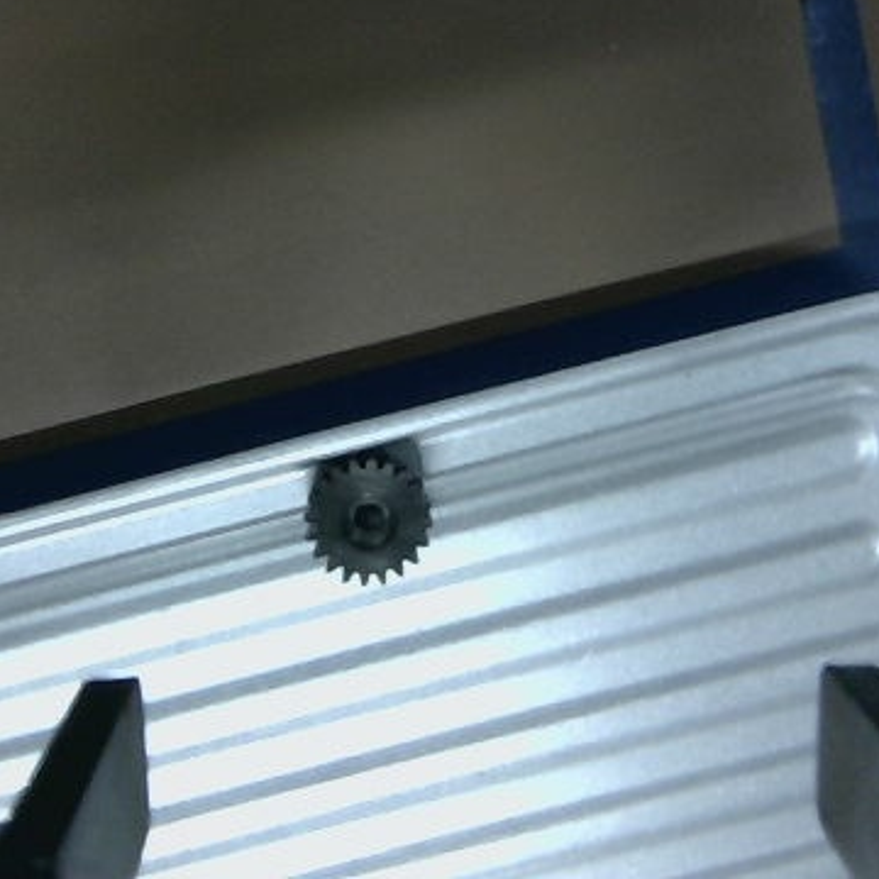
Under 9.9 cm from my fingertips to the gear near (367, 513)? yep
